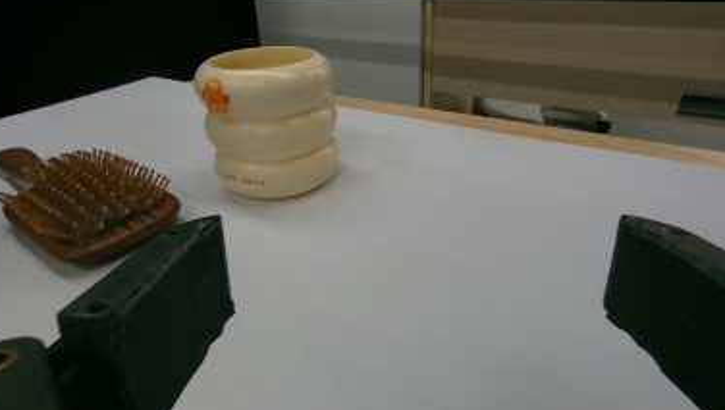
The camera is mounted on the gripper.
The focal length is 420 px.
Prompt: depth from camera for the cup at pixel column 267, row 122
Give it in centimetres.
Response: about 30 centimetres

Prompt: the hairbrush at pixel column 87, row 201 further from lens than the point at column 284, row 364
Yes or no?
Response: yes

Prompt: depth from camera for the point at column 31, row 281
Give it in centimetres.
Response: about 27 centimetres

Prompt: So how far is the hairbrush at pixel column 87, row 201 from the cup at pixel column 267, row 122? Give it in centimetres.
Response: about 13 centimetres

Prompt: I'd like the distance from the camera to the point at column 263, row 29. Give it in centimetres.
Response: about 174 centimetres

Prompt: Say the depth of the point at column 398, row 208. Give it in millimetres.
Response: about 316 millimetres

